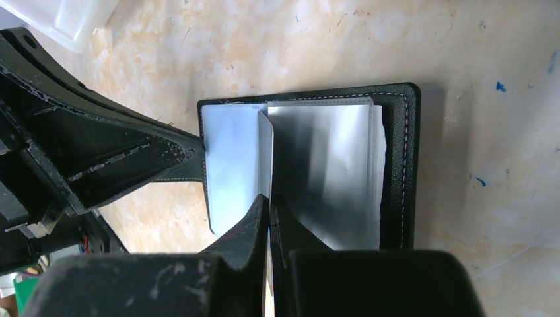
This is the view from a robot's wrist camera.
(1) Let me know the depth of the spot at pixel column 463, row 207. Tell me briefly.
Solution: That's 4.4 in.
(2) Measure how far the spot at pixel column 463, row 207 and the spot at pixel column 61, row 176 are from each other. Tell me briefly.
Solution: I'd say 7.7 in.
(3) Identify whichever of the spot at pixel column 182, row 74 and the spot at pixel column 151, row 243 lies farther from the camera. Tell me briefly.
Solution: The more distant is the spot at pixel column 151, row 243.
